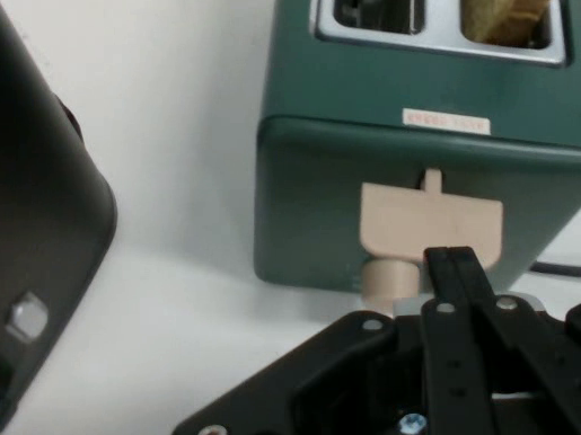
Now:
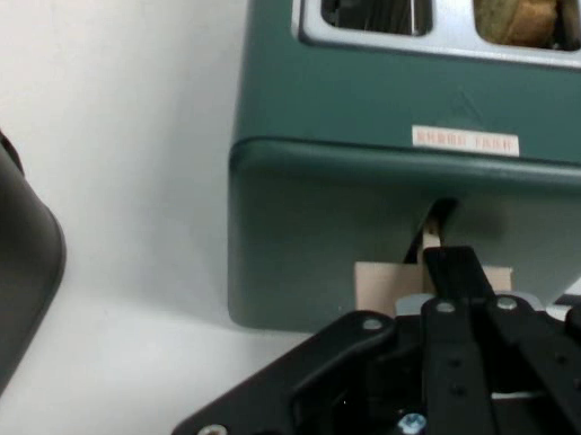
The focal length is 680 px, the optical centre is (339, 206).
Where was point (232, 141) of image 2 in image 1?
[260, 118]
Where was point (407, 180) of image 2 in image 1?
[399, 153]
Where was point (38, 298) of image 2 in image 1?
[94, 250]
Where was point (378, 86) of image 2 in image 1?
[378, 76]
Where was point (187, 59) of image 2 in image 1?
[222, 47]
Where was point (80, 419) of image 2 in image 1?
[128, 353]
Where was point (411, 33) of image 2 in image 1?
[409, 30]
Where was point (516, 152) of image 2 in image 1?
[487, 132]
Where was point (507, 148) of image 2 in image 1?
[480, 128]
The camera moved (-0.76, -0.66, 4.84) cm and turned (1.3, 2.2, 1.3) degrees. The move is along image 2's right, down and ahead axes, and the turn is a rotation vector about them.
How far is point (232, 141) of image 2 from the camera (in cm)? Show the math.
In image 1: (260, 118)
Lens distortion: small
Without the rotation = (260, 118) rotated by (-1.3, -2.2, -1.3) degrees = (232, 135)
Shift in y = 135 - 141 = -6 px, too small to triangulate
Depth by eye ~ 19.5 cm
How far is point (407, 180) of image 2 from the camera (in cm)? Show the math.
In image 1: (399, 153)
Lens distortion: small
Without the rotation = (399, 153) rotated by (-1.3, -2.2, -1.3) degrees = (372, 168)
Shift in x = 372 - 407 = -35 px
Pixels from centre = 372 - 339 = 33 px
Depth = (focal length * move right - pixels from centre * move ahead) / shift = (680 * (-0.76) - 33 * 4.84) / (-35) = (-516.8 - 159.72) / (-35) = -676.52 / (-35) = 19.3 cm
